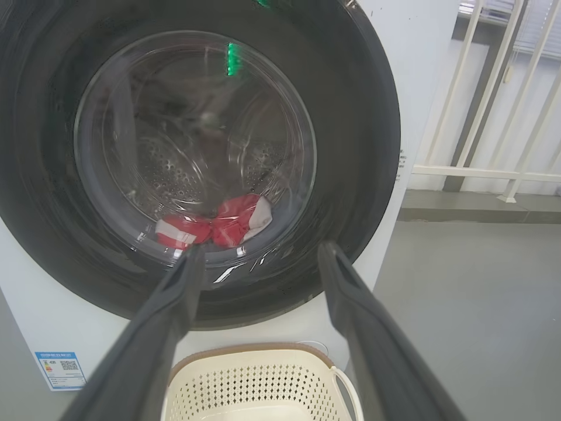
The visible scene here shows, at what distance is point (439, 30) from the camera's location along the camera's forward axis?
1.150 feet

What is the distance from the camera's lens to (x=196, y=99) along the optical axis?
1.258 feet

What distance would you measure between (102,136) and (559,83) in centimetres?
183.8

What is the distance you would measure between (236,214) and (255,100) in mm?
187

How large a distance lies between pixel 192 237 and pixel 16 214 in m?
0.230

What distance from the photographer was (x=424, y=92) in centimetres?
38.0

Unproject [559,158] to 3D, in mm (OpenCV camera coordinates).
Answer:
(1431, -269, 1498)

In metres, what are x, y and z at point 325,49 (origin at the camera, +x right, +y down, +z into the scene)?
(0.046, -0.165, 0.301)

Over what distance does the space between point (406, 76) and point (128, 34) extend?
32.1cm

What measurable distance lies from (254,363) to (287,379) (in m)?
0.081

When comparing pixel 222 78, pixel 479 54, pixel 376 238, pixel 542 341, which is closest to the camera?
pixel 222 78

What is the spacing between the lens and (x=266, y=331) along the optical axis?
0.516 metres

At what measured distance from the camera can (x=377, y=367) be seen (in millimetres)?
60

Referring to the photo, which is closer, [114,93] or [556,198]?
[114,93]

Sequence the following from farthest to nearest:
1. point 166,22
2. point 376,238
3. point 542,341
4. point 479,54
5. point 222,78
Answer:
point 479,54 > point 542,341 > point 376,238 > point 222,78 > point 166,22

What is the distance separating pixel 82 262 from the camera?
359mm

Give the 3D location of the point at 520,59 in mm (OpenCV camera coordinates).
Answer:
(1059, -666, 1299)

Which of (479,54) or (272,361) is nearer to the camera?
(272,361)

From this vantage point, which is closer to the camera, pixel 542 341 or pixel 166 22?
pixel 166 22

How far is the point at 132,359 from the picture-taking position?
0.057 m

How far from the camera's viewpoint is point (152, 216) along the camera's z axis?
1.472ft

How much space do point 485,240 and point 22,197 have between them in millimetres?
1616

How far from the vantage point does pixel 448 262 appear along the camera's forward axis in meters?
1.146
